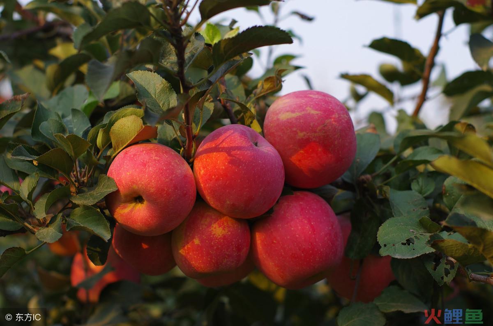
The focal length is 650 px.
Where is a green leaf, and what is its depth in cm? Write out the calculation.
Position in the image: (249, 42)
Endpoints: (212, 53), (285, 32)
Size in pixels = sqrt((285 - 212)**2 + (53 - 32)**2) = 76 px
Actual size ~ 6.0 cm
Distance = focal length * actual size / size in pixels = 650 * 6.0 / 76 = 51.3 cm
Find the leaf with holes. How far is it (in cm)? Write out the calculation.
Position in the image: (403, 238)
Endpoints: (376, 234), (427, 241)
Size in pixels = sqrt((427 - 376)**2 + (241 - 234)**2) = 51 px
Actual size ~ 4.5 cm
Distance = focal length * actual size / size in pixels = 650 * 4.5 / 51 = 57.4 cm
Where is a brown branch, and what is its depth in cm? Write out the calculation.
Position in the image: (429, 63)
Endpoints: (416, 115), (443, 10)
Size in pixels = sqrt((443 - 416)**2 + (115 - 10)**2) = 108 px
Actual size ~ 14.2 cm
Distance = focal length * actual size / size in pixels = 650 * 14.2 / 108 = 85.5 cm
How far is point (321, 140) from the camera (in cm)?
59.8
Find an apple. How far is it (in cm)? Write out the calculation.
Position in the image: (311, 137)
Endpoints: (289, 93), (332, 180)
Size in pixels = sqrt((332 - 289)**2 + (180 - 93)**2) = 97 px
Actual size ~ 9.0 cm
Distance = focal length * actual size / size in pixels = 650 * 9.0 / 97 = 60.3 cm
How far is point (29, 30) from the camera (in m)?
0.976
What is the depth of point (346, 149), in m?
0.612
